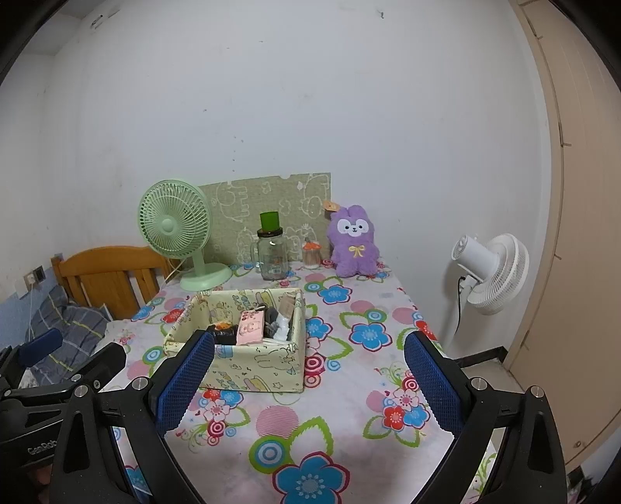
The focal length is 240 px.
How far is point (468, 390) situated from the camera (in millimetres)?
61

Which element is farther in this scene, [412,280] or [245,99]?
[412,280]

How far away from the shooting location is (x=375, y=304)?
52.0 cm

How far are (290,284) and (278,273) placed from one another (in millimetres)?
50

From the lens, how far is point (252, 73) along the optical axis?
1.831ft

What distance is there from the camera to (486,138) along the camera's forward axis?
0.619 m

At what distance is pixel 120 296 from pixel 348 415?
3.494 ft

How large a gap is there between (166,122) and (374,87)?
2.294 feet

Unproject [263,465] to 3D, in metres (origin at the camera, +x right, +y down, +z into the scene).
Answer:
(-0.053, 0.237, 0.206)

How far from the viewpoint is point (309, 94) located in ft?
1.953

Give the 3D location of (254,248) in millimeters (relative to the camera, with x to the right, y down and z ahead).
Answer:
(-182, -57, 788)

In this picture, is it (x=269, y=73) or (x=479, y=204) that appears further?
(x=479, y=204)

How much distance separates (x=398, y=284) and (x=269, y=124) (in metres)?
0.599

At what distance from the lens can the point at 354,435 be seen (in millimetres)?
241

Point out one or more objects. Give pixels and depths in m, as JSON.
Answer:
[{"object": "purple plush toy", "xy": [353, 242], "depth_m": 0.649}, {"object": "green desk fan", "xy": [177, 233], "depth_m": 0.530}, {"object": "green lid", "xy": [269, 222], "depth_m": 0.623}, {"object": "pink pack", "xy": [250, 328], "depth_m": 0.337}, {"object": "pale yellow fabric box", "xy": [248, 363], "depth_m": 0.288}, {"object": "white floor fan", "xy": [489, 271], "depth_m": 0.601}]

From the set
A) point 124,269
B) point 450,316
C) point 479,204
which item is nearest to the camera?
point 479,204

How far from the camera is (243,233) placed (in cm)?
76.8

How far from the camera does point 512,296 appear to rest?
51.2cm
